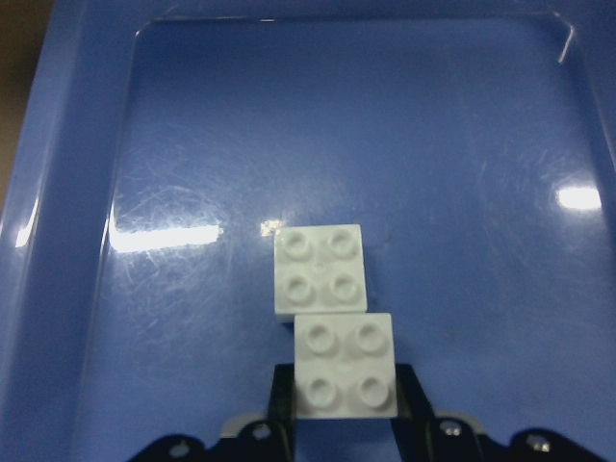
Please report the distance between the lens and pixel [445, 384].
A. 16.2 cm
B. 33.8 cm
A
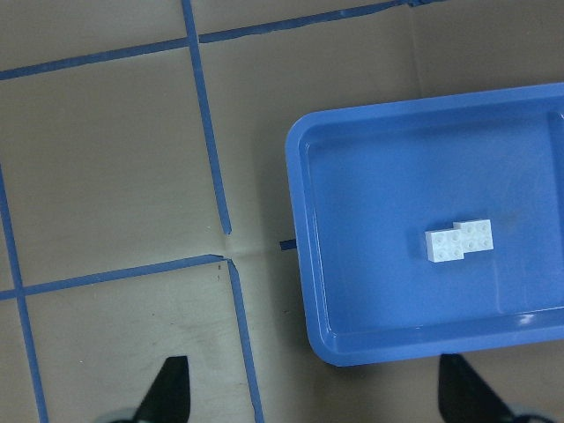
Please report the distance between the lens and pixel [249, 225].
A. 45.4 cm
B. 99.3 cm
A
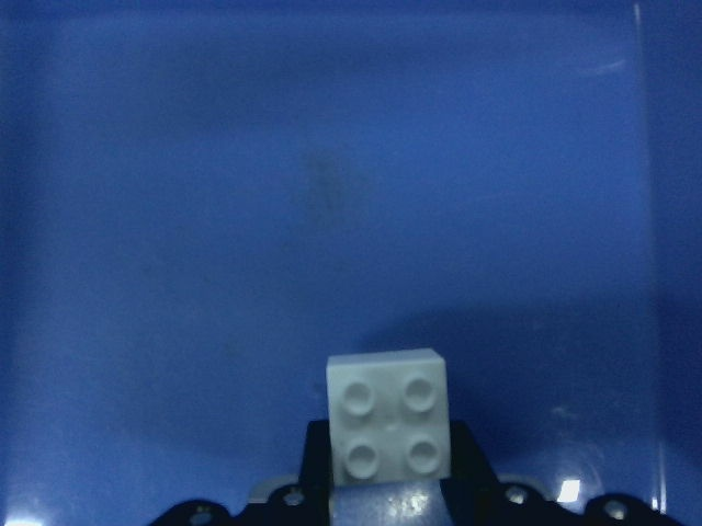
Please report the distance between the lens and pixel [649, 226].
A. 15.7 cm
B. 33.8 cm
A
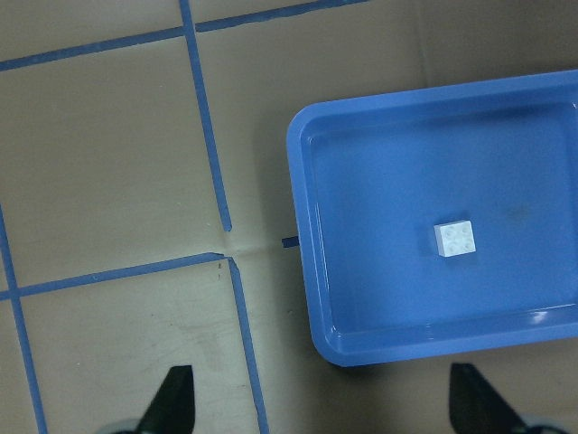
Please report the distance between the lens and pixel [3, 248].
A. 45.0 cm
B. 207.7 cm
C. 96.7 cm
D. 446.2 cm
A
